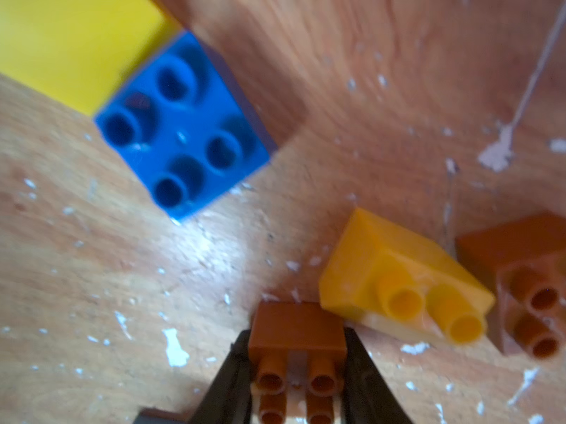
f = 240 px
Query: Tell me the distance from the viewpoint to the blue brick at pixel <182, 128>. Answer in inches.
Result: Roughly 2.2 inches.
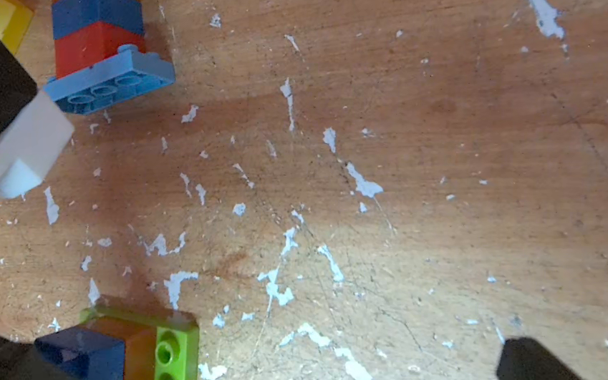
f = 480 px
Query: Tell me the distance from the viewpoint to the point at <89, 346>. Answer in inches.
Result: Roughly 8.1 inches.
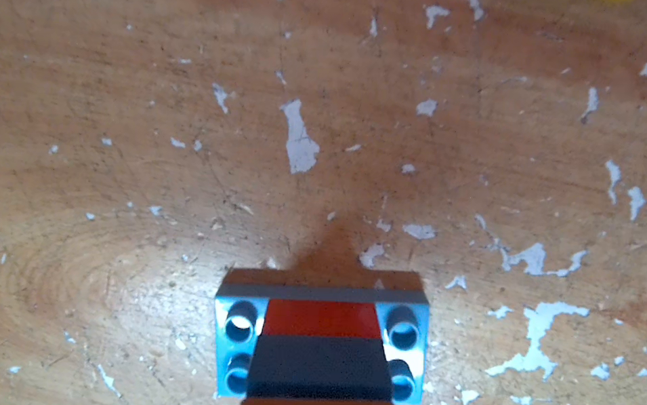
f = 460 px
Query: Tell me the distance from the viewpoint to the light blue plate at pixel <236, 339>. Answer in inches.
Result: Roughly 5.3 inches.
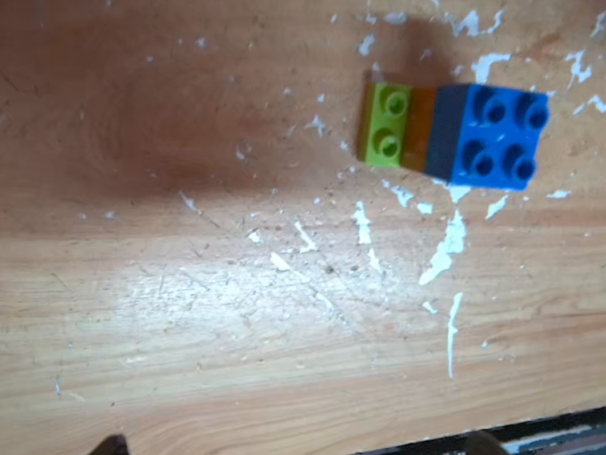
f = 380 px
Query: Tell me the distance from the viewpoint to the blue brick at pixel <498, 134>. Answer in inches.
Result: Roughly 5.2 inches.
